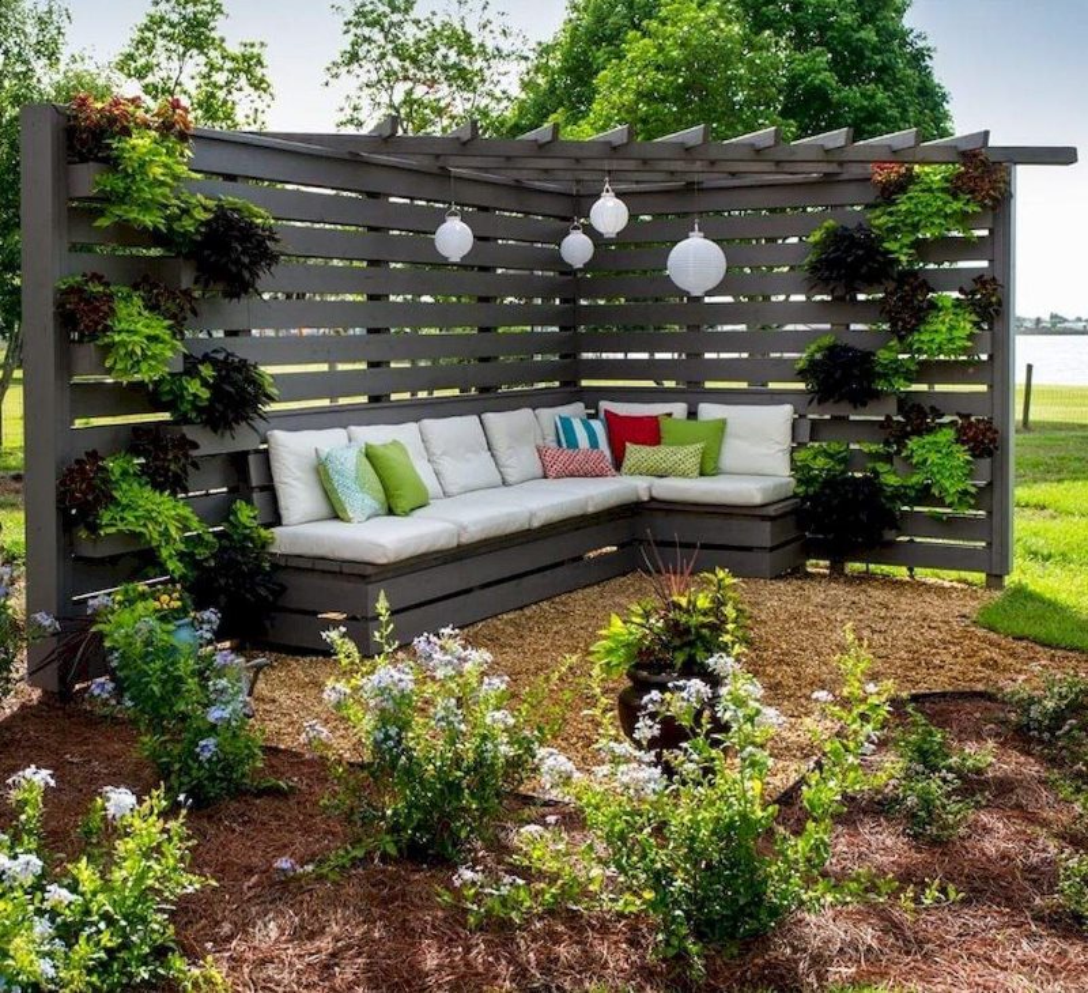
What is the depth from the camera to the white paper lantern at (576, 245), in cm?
889.8
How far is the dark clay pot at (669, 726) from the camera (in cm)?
444.1
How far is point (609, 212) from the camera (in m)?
7.758
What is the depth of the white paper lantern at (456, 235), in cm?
770.7
